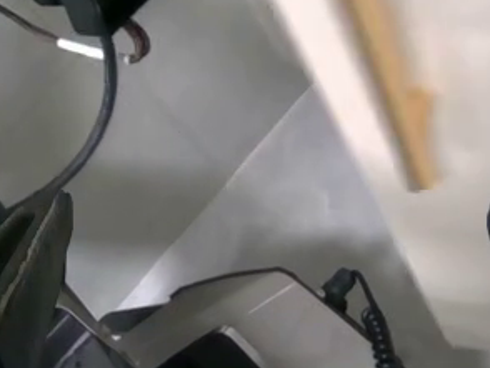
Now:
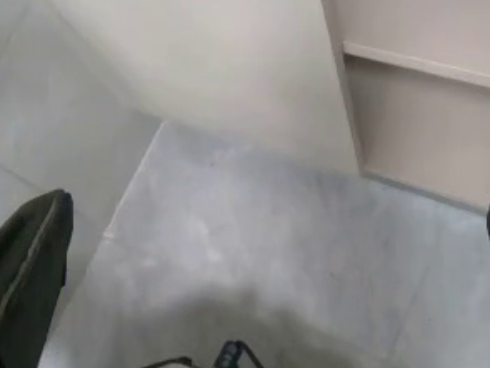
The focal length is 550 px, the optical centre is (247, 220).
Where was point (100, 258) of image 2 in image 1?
[232, 166]
